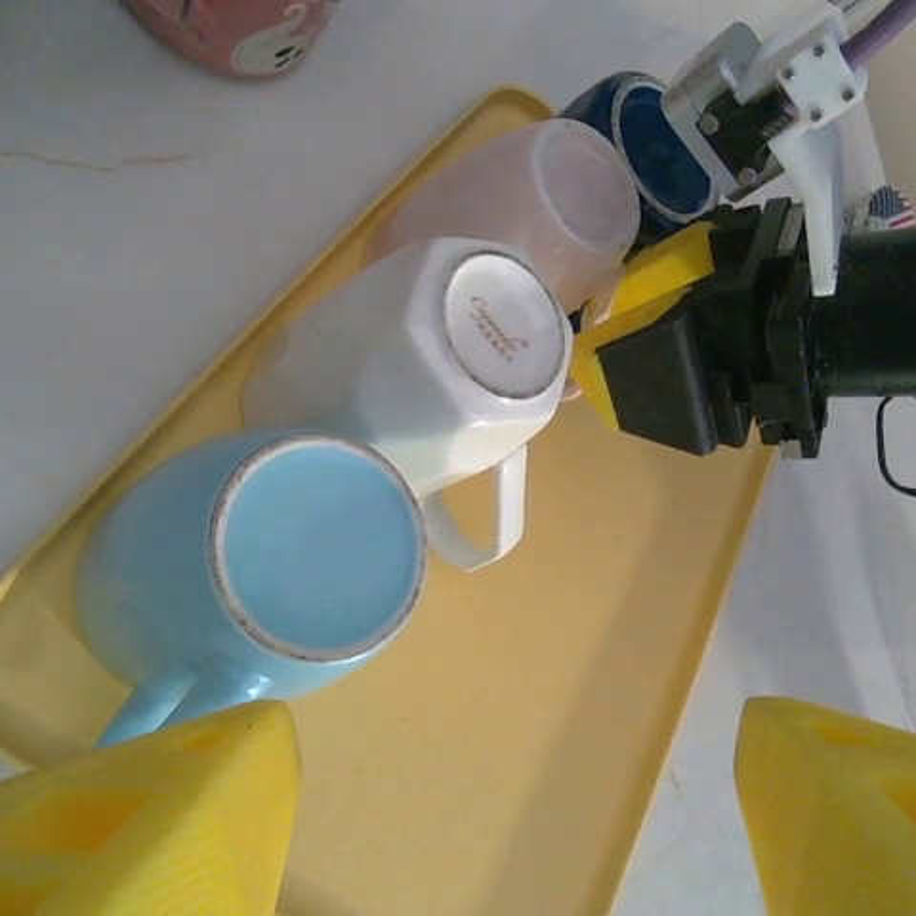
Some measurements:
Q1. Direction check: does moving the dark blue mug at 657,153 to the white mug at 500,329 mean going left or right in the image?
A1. left

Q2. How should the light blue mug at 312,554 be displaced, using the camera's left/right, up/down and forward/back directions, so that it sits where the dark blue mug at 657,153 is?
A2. right: 0.12 m, up: 0.16 m, forward: 0.16 m

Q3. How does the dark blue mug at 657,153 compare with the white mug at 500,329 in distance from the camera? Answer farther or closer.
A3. farther

